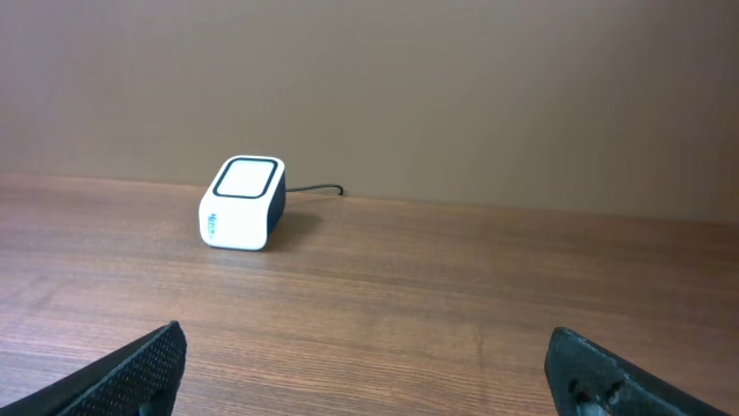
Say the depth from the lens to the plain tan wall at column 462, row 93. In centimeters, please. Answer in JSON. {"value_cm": 54.9}
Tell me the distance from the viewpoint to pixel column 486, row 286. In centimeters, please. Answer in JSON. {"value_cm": 42.5}
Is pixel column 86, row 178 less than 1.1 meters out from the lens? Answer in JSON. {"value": true}
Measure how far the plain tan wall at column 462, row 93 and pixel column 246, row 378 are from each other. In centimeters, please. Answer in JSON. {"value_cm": 46.0}
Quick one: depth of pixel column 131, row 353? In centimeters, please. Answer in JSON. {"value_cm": 7.5}
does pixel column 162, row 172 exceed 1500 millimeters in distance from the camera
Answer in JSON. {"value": false}
